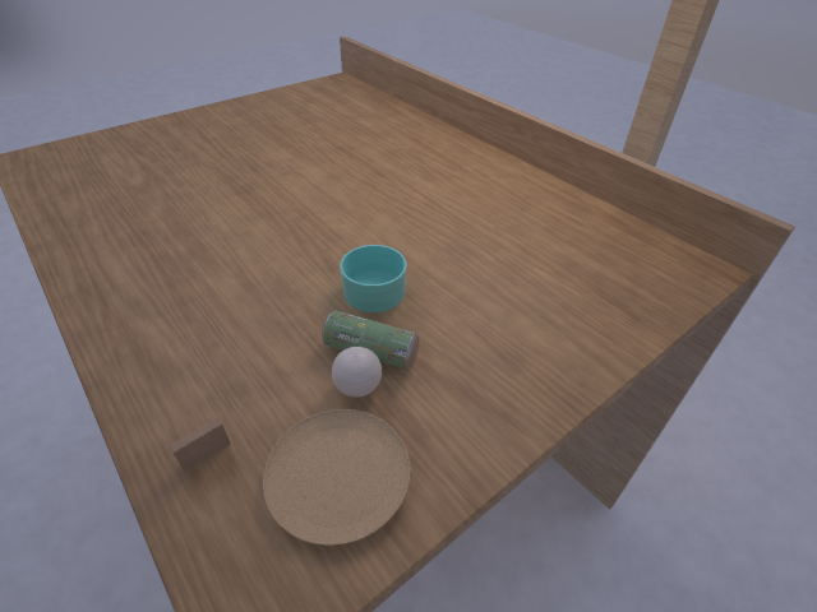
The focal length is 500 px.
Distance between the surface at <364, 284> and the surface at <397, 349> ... 13.1 centimeters
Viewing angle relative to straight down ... 47 deg
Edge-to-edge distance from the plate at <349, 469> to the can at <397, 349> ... 8.4 centimeters
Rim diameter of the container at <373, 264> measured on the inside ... 9.9 centimeters
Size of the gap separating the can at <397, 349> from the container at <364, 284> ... 4.6 centimeters
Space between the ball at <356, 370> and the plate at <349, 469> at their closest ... 1.8 centimeters
